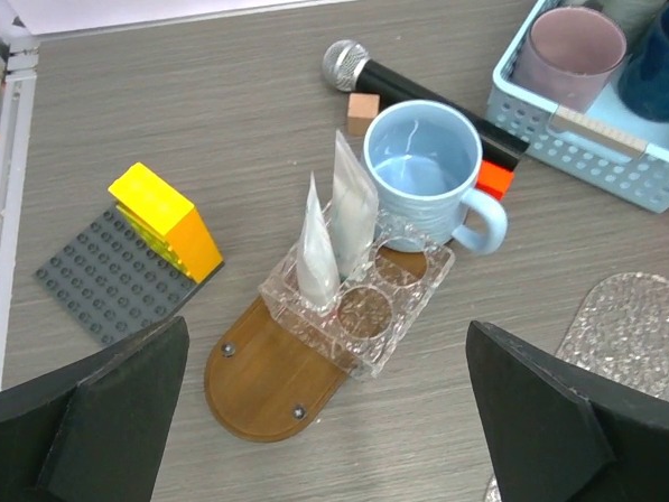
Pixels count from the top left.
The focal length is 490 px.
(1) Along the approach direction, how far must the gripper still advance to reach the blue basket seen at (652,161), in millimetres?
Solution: 257 mm more.
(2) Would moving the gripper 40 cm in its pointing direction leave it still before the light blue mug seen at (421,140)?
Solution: no
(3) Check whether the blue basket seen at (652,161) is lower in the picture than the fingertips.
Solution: No.
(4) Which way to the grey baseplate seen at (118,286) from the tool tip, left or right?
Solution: That's left.
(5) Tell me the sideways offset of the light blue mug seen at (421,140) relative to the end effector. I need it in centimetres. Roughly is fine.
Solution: Best guess: 8 cm to the right.
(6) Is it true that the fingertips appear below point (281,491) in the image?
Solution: No.
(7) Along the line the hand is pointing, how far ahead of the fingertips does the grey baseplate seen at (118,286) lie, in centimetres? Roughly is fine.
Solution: Close to 19 cm.
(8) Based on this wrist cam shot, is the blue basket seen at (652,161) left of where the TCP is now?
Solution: no
